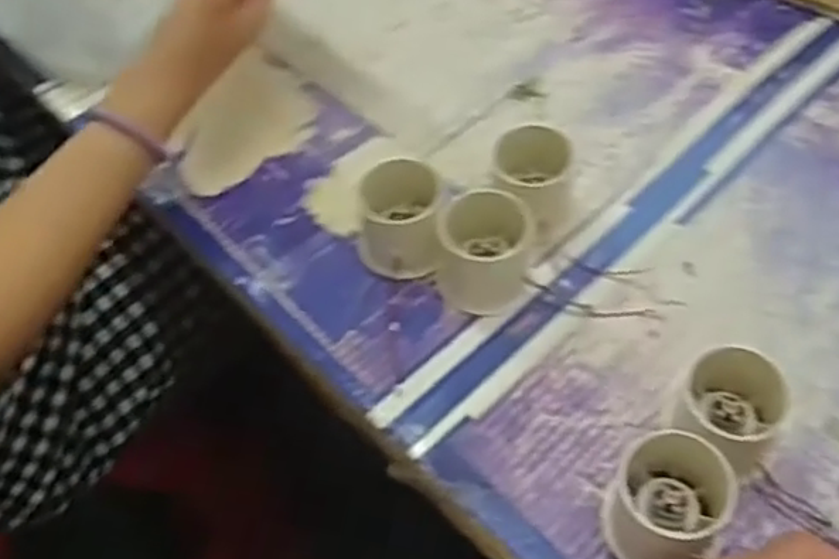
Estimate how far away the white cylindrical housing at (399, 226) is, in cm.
50.7
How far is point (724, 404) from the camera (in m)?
0.409
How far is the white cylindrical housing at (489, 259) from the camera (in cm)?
49.5
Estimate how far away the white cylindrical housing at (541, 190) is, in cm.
51.8
